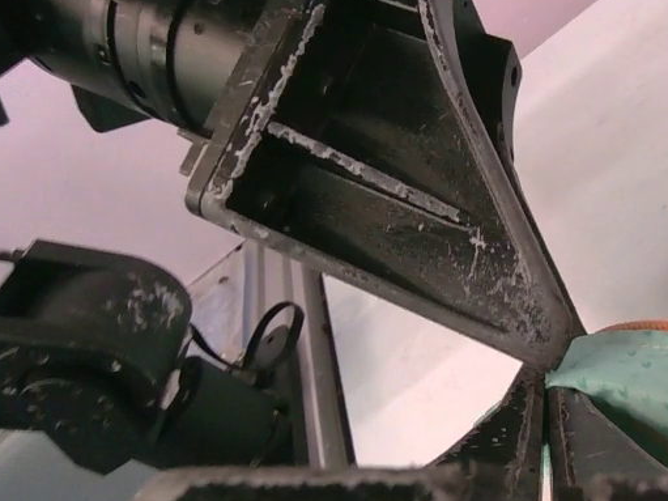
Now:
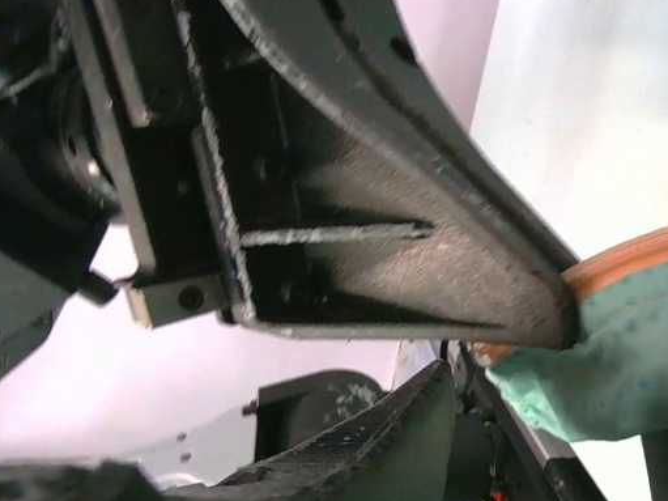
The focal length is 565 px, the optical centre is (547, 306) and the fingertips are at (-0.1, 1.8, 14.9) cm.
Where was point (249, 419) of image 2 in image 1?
[1, 265]
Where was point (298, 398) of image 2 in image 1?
[82, 270]
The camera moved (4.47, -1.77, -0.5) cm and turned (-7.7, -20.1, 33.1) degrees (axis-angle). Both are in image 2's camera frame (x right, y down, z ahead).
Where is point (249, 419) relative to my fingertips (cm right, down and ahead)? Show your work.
Same point in image 1: (1, 265)
Lens distortion: small
Corrected for the turn = (1, 265) rotated by (7.7, 20.1, -33.1) degrees = (323, 399)
Shift in x = 323 - 249 = 74 px
Pixels from centre = 323 - 547 = -224 px
Depth = (focal length * move right - pixels from centre * move ahead) / shift = (565 * 4.47 - (-224) * (-0.5)) / 74 = (2525.55 - 112) / 74 = 2413.55 / 74 = 32.6 cm
Right of the camera ≈ -17.3 cm
Down from the camera ≈ 6.6 cm
Offset = (right, down, depth) - fingertips = (-17.3, 6.6, 32.6) - (-0.1, 1.8, 14.9) = (-17.2, 4.8, 17.7) cm
Between the fingers? no
